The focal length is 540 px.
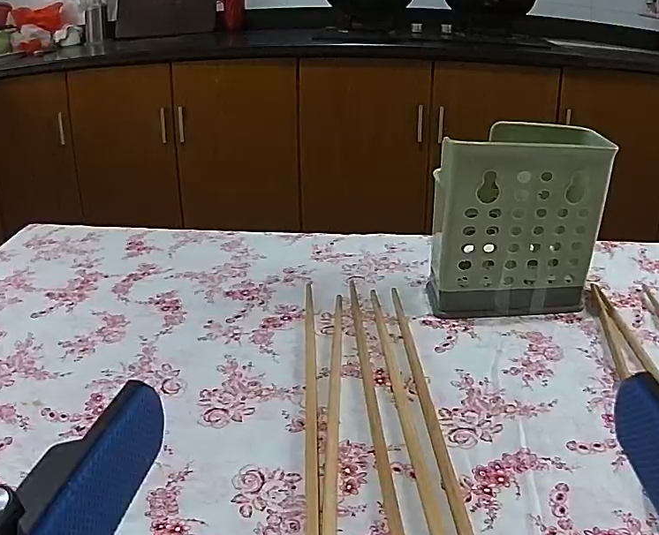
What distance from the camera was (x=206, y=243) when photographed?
524 millimetres

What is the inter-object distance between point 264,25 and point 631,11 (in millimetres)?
1423

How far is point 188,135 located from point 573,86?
111.9 centimetres

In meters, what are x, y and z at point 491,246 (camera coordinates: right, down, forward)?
(0.119, -0.015, 0.388)

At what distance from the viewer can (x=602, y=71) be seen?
133.6 centimetres

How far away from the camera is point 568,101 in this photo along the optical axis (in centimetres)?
138.7

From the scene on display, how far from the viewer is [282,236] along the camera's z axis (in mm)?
542

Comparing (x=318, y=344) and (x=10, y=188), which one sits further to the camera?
(x=10, y=188)

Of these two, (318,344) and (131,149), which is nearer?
(318,344)

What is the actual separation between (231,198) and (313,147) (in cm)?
29.2

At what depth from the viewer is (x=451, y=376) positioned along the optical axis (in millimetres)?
346

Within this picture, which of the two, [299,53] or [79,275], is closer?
[79,275]

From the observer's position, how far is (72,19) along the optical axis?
1841 millimetres

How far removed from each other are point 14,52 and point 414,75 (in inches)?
61.97

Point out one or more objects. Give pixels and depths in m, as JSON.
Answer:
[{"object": "pale green perforated utensil holder", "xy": [520, 222], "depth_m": 0.374}, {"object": "dark counter", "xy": [391, 41], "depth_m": 1.403}, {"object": "table", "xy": [56, 358], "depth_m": 0.357}]

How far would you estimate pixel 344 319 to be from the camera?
0.413 metres

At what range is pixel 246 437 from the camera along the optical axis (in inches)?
11.80

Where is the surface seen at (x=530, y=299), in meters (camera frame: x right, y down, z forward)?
(0.156, 0.027, 0.406)
